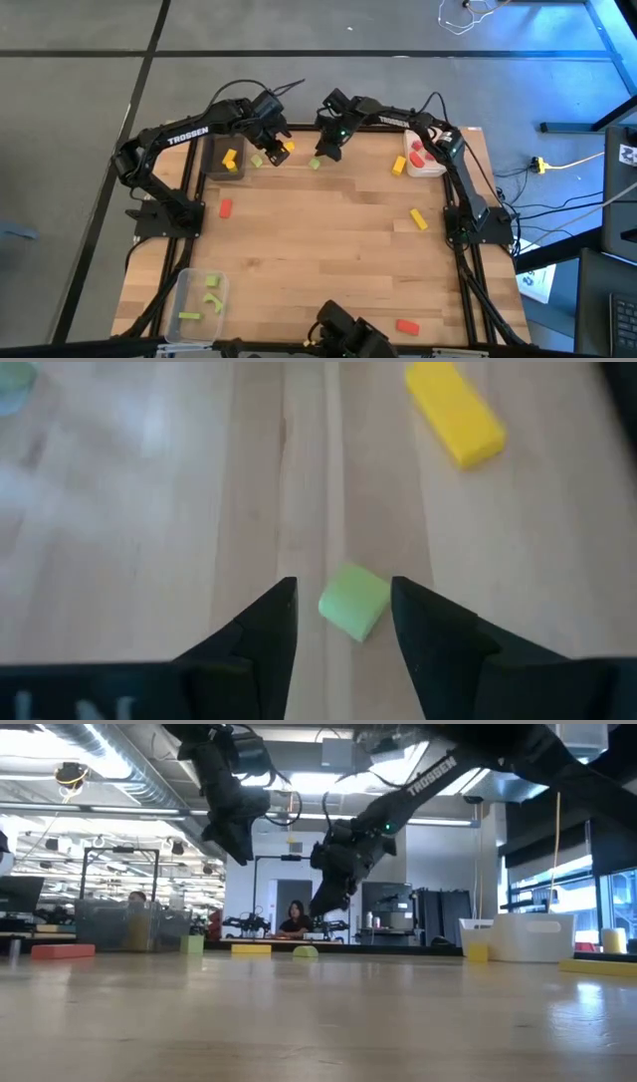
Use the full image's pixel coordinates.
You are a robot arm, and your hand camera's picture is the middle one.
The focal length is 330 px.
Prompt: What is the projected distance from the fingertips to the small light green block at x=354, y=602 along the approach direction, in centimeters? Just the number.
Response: 6.1

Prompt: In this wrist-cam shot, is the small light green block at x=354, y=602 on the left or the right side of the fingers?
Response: right

